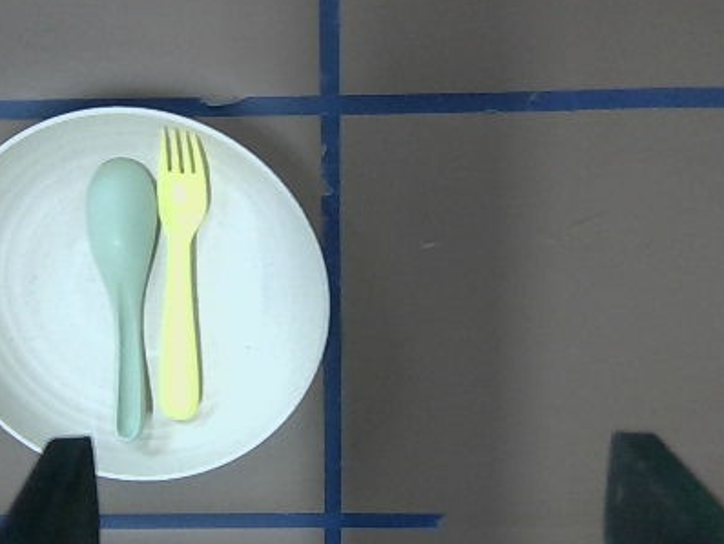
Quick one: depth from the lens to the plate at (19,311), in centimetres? Roughly 44.5 centimetres from the viewpoint.
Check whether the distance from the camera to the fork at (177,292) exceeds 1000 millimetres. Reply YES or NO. NO
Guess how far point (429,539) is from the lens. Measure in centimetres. It's roughly 50.0 centimetres from the lens.
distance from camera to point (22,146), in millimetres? Roughly 409 millimetres from the viewpoint.
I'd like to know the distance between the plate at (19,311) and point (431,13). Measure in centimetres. Straight line: 26.3 centimetres.
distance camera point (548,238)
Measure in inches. Maybe 17.7 inches.
